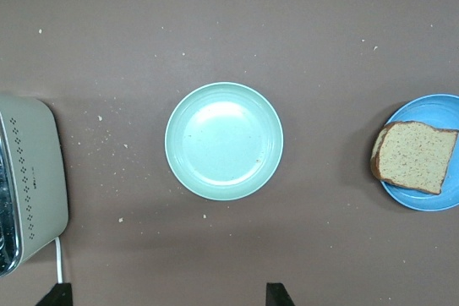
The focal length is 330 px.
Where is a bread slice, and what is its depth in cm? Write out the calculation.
Location: (412, 151)
Edge pixels: (405, 186), (420, 121)
Span in pixels = √((420 − 405)² + (186 − 121)²) = 67 px
True span ≈ 10.6 cm
Depth = focal length × true span / span in pixels = 330 × 10.6 / 67 = 52.2 cm
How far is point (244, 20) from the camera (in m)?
0.546
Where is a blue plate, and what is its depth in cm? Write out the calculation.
Location: (223, 141)
Edge pixels: (165, 141), (282, 141)
Span in pixels = 282 − 165 = 117 px
True span ≈ 19.8 cm
Depth = focal length × true span / span in pixels = 330 × 19.8 / 117 = 55.8 cm
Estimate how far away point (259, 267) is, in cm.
59.9
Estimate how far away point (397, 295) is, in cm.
60.0
